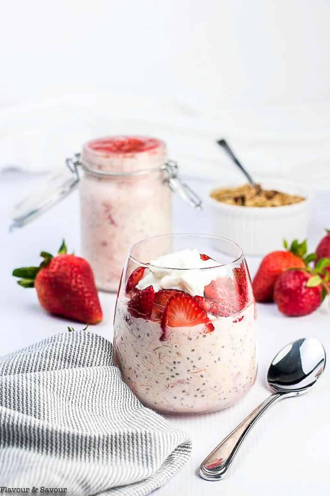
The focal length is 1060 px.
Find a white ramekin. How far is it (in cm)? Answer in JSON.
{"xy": [262, 220], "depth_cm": 86.9}
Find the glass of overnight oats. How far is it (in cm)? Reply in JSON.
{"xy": [187, 323], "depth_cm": 60.9}
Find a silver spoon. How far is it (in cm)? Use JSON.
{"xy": [282, 385], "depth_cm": 66.0}
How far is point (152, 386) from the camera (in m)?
0.63
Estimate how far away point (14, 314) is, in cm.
77.0
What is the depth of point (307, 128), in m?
1.13
